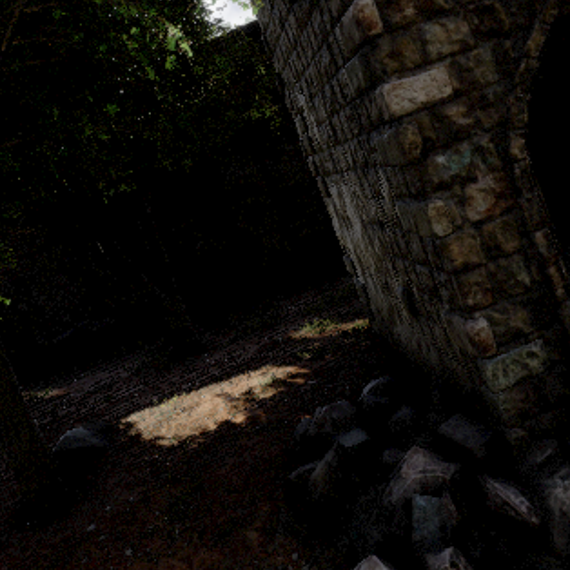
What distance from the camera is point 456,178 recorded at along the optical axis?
5.67 m

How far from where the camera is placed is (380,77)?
5.50 m

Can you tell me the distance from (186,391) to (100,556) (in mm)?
4746

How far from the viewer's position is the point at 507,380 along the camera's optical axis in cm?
600

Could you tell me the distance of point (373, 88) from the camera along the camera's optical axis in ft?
19.1

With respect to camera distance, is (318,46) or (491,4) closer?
(491,4)

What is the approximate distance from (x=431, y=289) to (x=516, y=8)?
316 centimetres

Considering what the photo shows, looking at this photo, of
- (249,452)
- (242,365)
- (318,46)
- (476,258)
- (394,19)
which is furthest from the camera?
(242,365)

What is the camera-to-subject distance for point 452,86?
552 cm

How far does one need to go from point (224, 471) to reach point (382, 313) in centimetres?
381

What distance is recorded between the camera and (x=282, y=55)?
9816 millimetres

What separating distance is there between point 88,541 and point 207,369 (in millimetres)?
5546

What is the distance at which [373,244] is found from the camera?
875 cm

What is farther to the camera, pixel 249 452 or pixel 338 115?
pixel 249 452

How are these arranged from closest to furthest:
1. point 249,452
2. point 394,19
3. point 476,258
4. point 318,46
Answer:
point 394,19
point 476,258
point 318,46
point 249,452

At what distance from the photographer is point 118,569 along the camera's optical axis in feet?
22.7

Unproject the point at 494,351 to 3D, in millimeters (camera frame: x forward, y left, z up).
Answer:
(5935, -2105, -623)

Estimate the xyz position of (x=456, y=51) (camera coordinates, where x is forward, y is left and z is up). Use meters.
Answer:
(5.47, -1.71, 2.32)

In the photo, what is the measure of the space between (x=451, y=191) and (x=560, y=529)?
126 inches

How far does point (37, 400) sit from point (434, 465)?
39.4ft

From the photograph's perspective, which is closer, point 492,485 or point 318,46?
point 492,485

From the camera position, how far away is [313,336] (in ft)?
41.9

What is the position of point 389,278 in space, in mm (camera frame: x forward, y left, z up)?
(8621, -1552, 142)
